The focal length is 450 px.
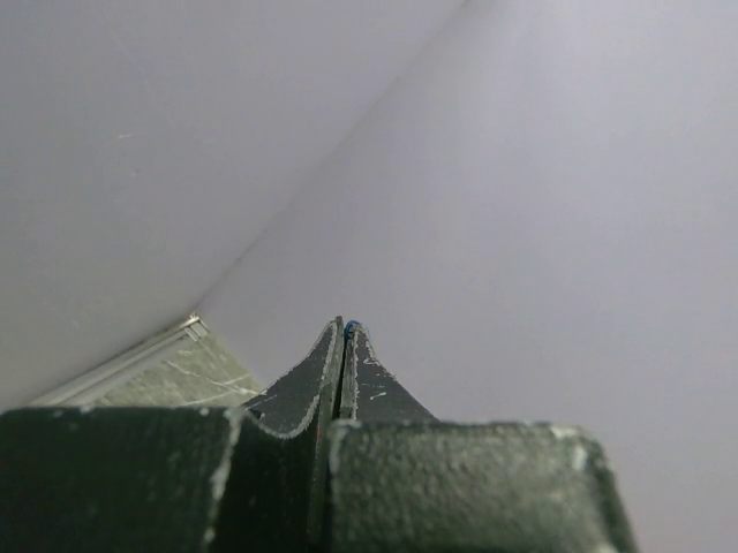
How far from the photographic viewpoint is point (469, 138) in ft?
2.251

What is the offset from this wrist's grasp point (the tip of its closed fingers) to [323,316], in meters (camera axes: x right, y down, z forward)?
(-0.075, 0.050, 0.687)

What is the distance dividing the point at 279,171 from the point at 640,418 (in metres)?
0.677

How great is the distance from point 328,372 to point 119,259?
1.540ft

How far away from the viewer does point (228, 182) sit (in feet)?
1.782

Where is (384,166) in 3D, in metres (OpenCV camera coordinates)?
(0.028, -0.185, 0.737)

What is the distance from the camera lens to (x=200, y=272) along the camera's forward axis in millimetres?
732

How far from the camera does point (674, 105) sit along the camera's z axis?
0.587 meters

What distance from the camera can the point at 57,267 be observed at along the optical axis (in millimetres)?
408

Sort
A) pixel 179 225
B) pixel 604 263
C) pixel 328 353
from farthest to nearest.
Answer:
pixel 604 263, pixel 179 225, pixel 328 353

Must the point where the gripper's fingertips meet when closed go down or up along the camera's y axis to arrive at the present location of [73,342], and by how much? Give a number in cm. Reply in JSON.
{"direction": "down", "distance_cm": 6.3}

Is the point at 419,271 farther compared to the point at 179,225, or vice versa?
the point at 419,271

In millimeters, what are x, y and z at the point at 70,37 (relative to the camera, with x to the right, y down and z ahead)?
(-165, -135, 249)

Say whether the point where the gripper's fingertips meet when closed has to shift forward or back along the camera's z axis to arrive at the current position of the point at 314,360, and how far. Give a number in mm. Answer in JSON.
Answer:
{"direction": "back", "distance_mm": 43}

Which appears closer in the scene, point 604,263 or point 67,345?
point 67,345

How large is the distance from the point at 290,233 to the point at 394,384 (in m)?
0.745

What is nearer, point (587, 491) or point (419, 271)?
point (587, 491)

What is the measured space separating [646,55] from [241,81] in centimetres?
52.6

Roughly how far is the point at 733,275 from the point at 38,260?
0.819 meters

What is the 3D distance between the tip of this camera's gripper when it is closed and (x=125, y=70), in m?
0.264

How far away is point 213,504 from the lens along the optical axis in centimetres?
3.2

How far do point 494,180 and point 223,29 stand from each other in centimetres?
46.5

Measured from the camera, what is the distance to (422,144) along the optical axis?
710 mm

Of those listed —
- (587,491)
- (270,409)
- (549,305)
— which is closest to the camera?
(587,491)

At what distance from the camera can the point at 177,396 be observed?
0.753 metres

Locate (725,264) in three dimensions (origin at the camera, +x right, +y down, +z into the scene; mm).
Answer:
(494, -21, 614)

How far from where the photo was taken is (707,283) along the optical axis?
0.629 metres
